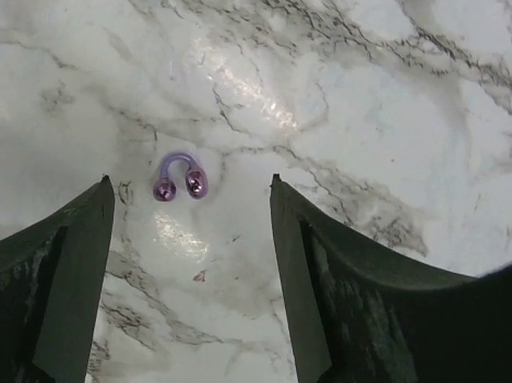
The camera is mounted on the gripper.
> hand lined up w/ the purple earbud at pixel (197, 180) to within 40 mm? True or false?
false
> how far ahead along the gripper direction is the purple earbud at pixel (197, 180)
Around 5.1 cm forward.
